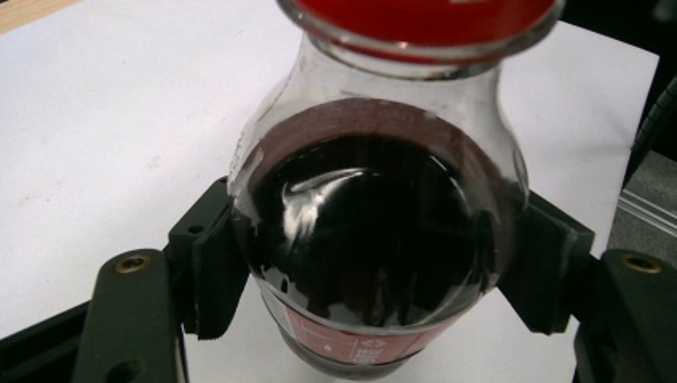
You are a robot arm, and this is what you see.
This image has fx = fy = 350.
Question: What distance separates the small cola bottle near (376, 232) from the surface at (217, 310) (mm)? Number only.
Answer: 41

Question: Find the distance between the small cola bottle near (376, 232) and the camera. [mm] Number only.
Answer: 67

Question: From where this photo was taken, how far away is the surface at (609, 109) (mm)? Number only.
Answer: 294

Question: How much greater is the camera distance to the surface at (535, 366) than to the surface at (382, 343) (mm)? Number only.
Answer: 95

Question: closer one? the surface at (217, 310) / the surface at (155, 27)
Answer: surface at (217, 310)

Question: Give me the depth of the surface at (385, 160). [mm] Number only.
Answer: 66

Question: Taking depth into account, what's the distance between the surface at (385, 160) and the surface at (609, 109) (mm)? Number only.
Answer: 326

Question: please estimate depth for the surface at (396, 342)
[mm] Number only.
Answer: 80

